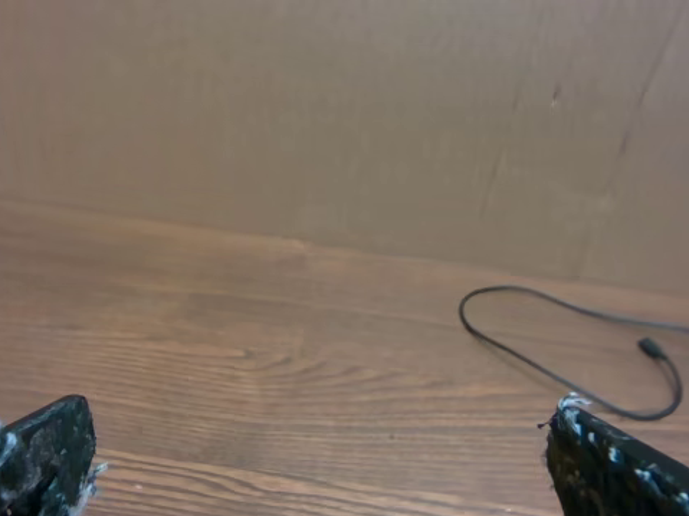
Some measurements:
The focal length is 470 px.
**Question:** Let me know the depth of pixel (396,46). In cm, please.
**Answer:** 54.1 cm

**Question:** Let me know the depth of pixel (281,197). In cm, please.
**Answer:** 61.8 cm

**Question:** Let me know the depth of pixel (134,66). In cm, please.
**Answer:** 55.7 cm

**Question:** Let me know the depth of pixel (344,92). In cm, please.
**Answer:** 56.3 cm

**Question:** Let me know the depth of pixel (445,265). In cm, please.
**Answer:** 63.0 cm

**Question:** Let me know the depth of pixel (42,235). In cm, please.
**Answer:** 54.6 cm

